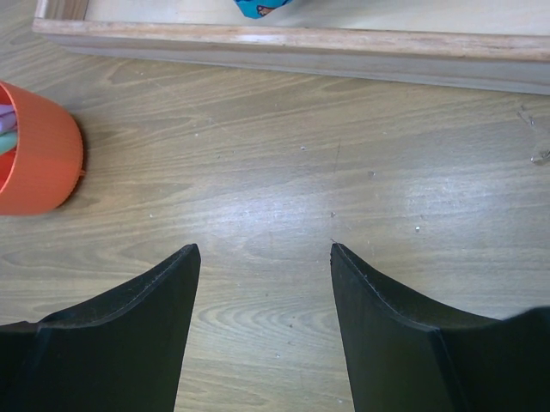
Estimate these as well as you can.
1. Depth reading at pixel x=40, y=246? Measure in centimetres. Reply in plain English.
The estimated depth of pixel x=40, y=246 from the camera is 43.8 cm.
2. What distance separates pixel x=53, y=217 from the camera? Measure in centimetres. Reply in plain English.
Pixel x=53, y=217 sits 43.3 cm from the camera.
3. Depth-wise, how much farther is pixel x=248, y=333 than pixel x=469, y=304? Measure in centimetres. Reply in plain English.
The distance from the camera to pixel x=248, y=333 minus the distance to pixel x=469, y=304 comes out to 6.5 cm.
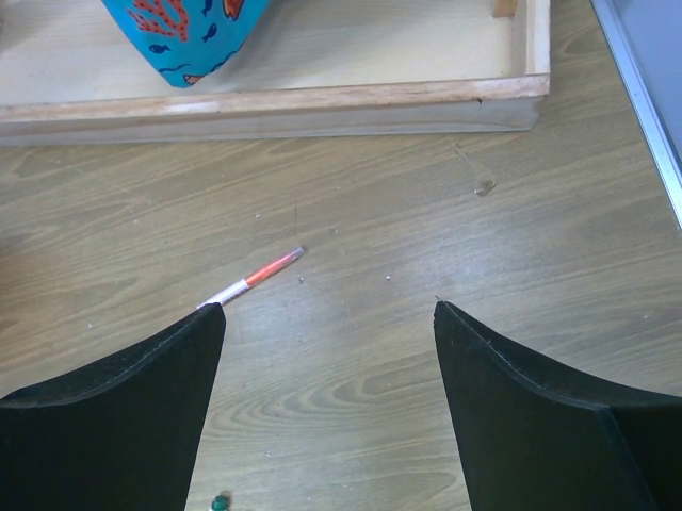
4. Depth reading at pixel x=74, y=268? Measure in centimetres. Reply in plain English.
The estimated depth of pixel x=74, y=268 from the camera is 39.1 cm.
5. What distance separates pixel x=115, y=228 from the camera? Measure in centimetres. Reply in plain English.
Pixel x=115, y=228 sits 38.8 cm from the camera.
